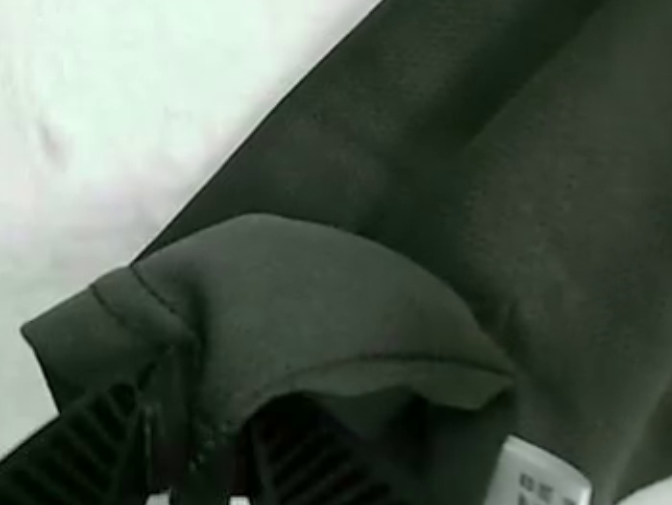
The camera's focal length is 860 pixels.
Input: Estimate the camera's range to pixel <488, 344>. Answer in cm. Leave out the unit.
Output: 14.6
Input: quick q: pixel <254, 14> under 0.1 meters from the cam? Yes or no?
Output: No
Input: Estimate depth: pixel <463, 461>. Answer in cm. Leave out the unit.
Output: 15.0
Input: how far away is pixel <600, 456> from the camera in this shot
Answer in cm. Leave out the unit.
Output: 14.8
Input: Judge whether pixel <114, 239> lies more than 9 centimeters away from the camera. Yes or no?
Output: Yes
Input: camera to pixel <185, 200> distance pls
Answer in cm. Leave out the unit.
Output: 18.3
